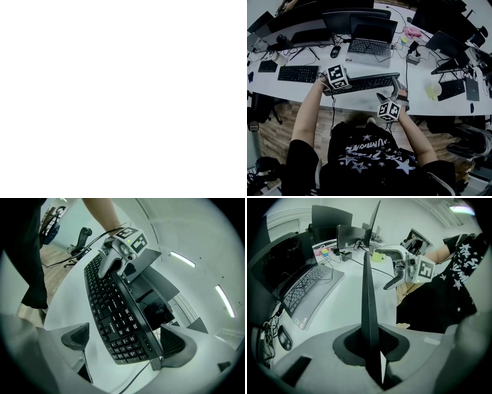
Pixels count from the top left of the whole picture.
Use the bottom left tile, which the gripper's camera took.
Q1. What's the depth of the keyboard located at x=114, y=316 in this frame?
A1. about 14.9cm

Q2. I want to know how far the surface at x=135, y=261 is from the camera.
A2. about 50.5cm

Q3. What is the distance between the camera and the surface at x=121, y=253?
A3. about 16.1cm

Q4. Could you estimate how far the surface at x=127, y=334 is from the camera?
A4. about 13.0cm

